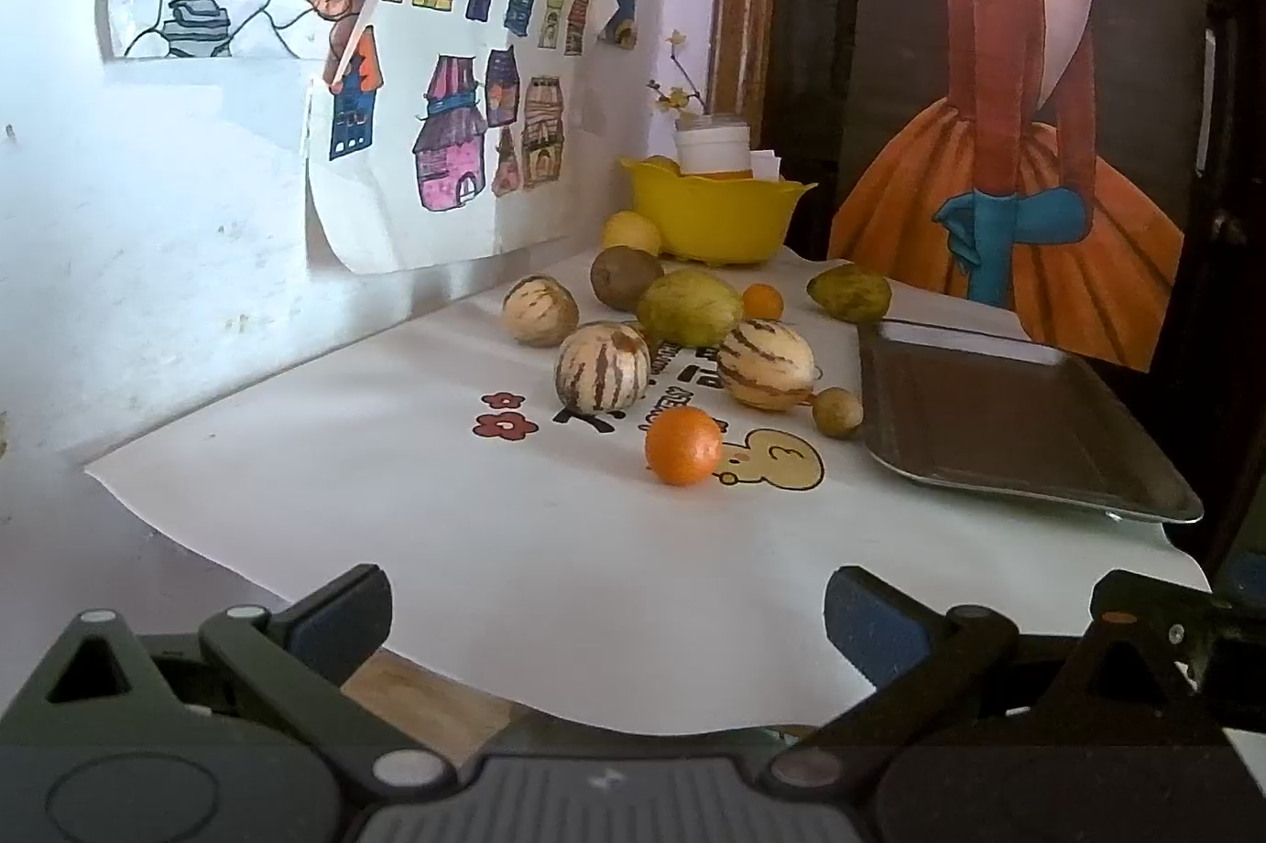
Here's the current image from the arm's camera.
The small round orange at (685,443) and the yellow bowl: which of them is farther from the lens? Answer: the yellow bowl
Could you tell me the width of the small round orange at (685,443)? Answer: 3.2 centimetres
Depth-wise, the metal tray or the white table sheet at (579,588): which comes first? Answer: the white table sheet
